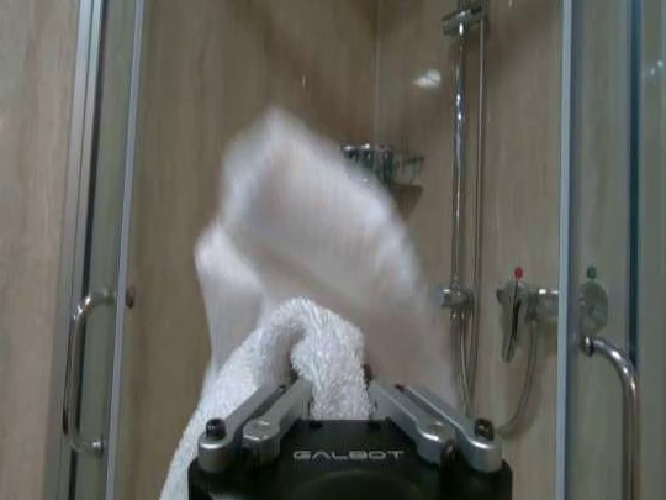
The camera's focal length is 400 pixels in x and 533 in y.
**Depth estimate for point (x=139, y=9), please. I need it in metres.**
0.506 metres

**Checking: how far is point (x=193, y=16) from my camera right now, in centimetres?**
98.4 centimetres

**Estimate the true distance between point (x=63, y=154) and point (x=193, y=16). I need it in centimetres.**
39.3 centimetres

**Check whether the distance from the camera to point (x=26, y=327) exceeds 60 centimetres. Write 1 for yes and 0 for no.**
1

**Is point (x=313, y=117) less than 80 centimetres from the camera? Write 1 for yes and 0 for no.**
0

